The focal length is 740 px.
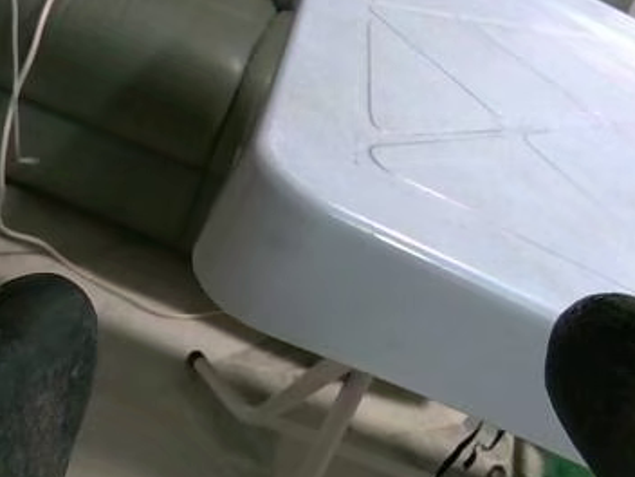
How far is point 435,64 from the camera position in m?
0.352

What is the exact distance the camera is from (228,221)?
0.652 feet

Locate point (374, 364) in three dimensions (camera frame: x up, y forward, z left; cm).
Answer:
(-3.4, 19.9, -1.5)

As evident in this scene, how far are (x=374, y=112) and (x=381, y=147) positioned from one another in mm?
27

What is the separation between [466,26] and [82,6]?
682 millimetres

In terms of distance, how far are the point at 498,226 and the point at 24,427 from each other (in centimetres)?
17.9

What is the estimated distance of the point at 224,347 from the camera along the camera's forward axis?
1.165m

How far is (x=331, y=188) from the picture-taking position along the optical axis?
0.193m

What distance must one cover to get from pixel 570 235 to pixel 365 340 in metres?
0.095

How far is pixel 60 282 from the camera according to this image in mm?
94

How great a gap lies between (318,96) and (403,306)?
0.088 meters

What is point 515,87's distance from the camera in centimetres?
38.7

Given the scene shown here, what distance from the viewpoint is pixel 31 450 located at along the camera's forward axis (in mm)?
73

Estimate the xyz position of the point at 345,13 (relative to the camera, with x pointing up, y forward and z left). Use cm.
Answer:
(10.7, 35.2, -1.3)

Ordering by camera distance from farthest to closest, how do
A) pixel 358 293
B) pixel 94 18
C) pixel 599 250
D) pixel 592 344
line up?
1. pixel 94 18
2. pixel 599 250
3. pixel 358 293
4. pixel 592 344

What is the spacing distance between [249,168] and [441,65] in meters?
0.187

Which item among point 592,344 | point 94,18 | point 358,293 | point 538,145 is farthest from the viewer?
point 94,18

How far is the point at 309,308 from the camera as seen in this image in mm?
191

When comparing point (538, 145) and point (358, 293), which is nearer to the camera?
point (358, 293)

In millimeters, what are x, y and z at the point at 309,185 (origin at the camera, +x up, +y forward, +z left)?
(14, 189, 2)

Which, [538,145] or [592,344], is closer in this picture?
[592,344]

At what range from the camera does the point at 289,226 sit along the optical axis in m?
0.184
